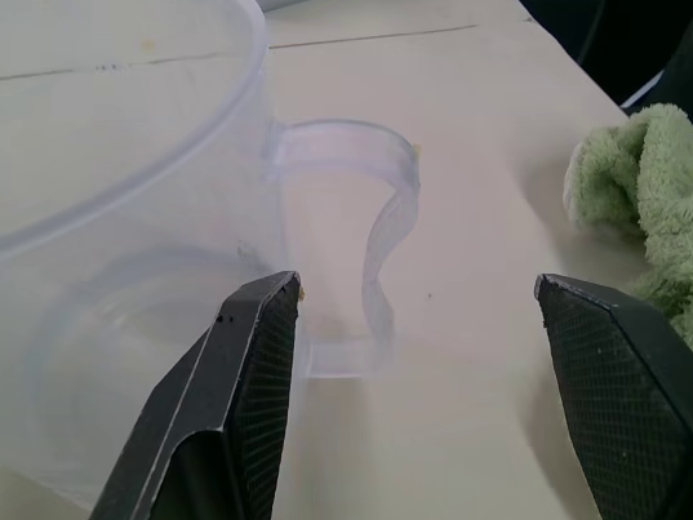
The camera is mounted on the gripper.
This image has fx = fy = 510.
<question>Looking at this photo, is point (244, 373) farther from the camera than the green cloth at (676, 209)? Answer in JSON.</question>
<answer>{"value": false}</answer>
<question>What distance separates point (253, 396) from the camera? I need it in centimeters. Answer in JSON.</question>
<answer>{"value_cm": 6.5}</answer>
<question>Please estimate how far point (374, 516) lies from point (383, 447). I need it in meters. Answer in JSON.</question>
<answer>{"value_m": 0.020}</answer>
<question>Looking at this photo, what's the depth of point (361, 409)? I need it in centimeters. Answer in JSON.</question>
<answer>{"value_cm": 15.8}</answer>
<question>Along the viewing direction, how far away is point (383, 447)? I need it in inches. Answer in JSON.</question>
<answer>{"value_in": 6.0}</answer>
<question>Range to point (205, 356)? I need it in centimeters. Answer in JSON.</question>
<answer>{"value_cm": 6.6}</answer>
